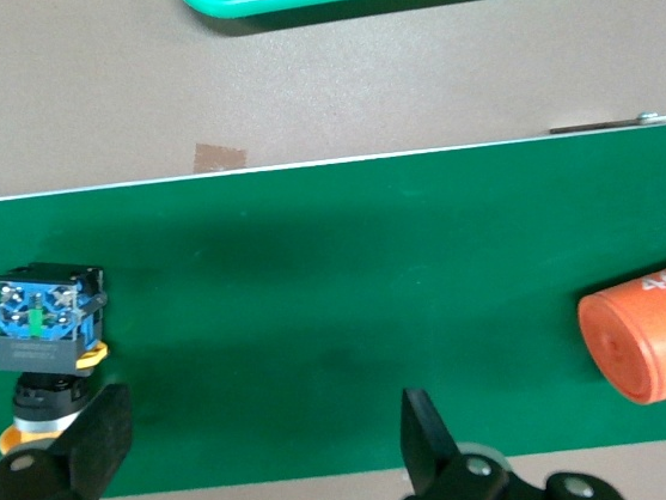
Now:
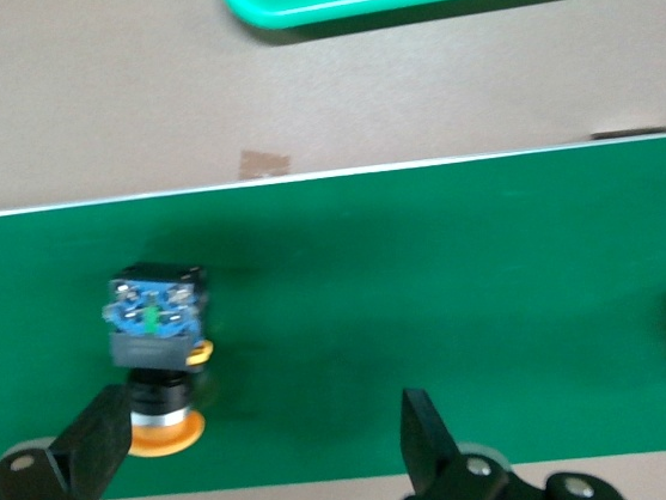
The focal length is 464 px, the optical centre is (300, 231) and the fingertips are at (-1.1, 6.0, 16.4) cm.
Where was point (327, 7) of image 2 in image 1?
out of view
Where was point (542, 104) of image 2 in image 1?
[500, 99]
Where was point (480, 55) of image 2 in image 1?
[437, 49]
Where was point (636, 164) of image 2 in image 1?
[585, 158]
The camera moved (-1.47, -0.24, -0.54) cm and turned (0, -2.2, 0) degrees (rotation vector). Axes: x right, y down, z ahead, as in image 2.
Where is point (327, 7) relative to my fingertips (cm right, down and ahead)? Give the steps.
Same point in image 1: out of view, so can't triangulate
Estimated depth ≈ 23.3 cm
Right of the camera = (x − centre x) × depth ÷ focal length = (327 − 300) × 23.3 ÷ 464 = 1.4 cm
Down from the camera = (y − centre y) × depth ÷ focal length = (7 − 231) × 23.3 ÷ 464 = -11.2 cm
From the fingertips = (right, down, depth) − fingertips = (1.4, -11.2, 23.3) − (-1.1, 6.0, 16.4) = (2.5, -17.2, 6.9) cm
Would the fingertips close on that exact spot? no
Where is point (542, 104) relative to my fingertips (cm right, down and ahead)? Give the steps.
Same point in image 1: (500, 99)
Lens distortion: small
With the camera's turn undone = (500, 99) rotated by (0, 2.2, 0) degrees = (521, 97)
Shift in x = 521 − 542 = -21 px
Pixels from centre = 521 − 300 = 221 px
Depth = (focal length × move right − pixels from centre × move ahead) ÷ shift = (464 × (-1.47) − 221 × (-0.54)) ÷ (-21) = (-682.08 − (-119.34)) ÷ (-21) = -562.74 ÷ (-21) = 26.8 cm
Right of the camera = (x − centre x) × depth ÷ focal length = (542 − 300) × 26.8 ÷ 464 = 14.0 cm
Down from the camera = (y − centre y) × depth ÷ focal length = (104 − 231) × 26.8 ÷ 464 = -7.3 cm
From the fingertips = (right, down, depth) − fingertips = (14.0, -7.3, 26.8) − (-1.1, 6.0, 16.4) = (15.1, -13.3, 10.4) cm
Would the fingertips close on that exact spot? no
